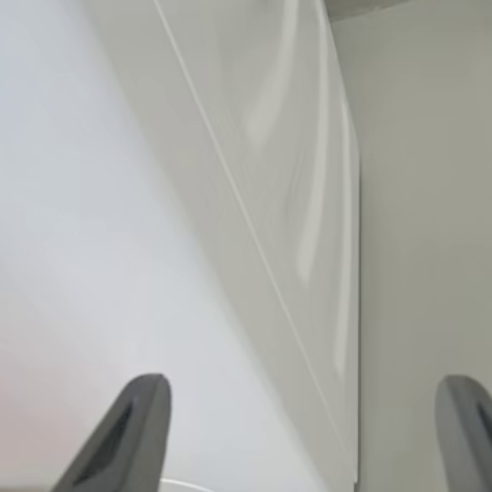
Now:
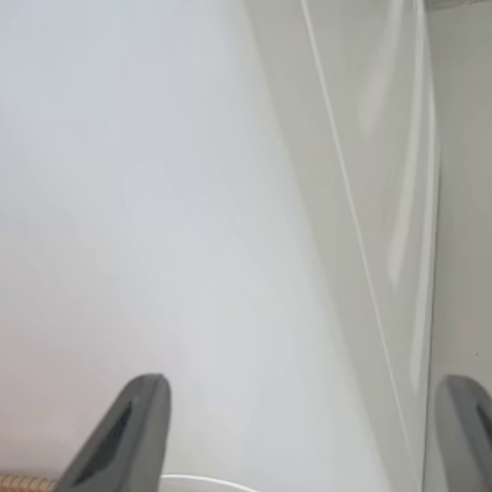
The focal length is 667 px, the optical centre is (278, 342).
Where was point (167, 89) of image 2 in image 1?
[50, 126]
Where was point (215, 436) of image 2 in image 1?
hidden
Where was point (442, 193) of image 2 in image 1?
[364, 192]
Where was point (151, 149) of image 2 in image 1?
[44, 179]
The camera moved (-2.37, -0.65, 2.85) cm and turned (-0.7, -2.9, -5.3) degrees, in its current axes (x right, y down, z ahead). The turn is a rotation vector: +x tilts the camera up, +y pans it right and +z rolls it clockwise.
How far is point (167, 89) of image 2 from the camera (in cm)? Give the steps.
Match in image 1: (50, 126)
Lens distortion: small
With the camera's turn undone = (50, 126) rotated by (0.7, 2.9, 5.3) degrees = (107, 102)
Parallax in x = 107 − 167 = -60 px
Pixels from centre = 107 − 278 = -171 px
Depth = (focal length × move right − pixels from centre × move ahead) ÷ parallax = (667 × (-2.37) − (-171) × 2.85) ÷ (-60) = (-1580.79 − (-487.35)) ÷ (-60) = -1093.44 ÷ (-60) = 18.2 cm
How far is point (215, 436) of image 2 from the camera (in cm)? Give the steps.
Match in image 1: hidden, so can't triangulate
Depth ≈ 33.3 cm
